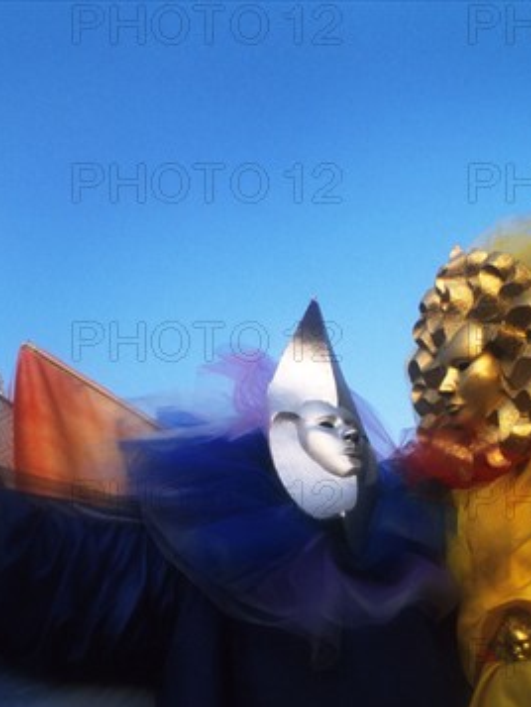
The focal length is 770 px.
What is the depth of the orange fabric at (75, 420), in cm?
163.5
